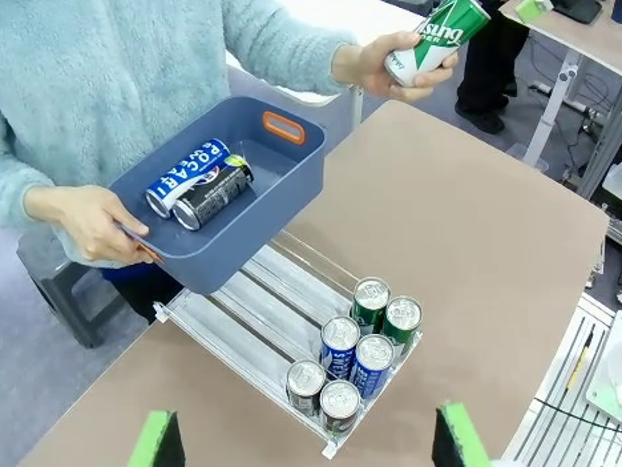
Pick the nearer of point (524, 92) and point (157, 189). I'd say point (157, 189).
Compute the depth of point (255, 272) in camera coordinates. Close to 0.841 metres.
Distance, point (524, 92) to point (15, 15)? About 2.834 metres.
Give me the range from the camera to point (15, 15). Roughly 0.471 metres.
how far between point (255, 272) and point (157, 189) About 0.263 metres apart.
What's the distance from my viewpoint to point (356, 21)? I'd say 1.389 metres.
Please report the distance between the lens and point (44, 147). Roughly 0.597 metres.
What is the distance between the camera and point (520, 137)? Looks like 2.419 metres.
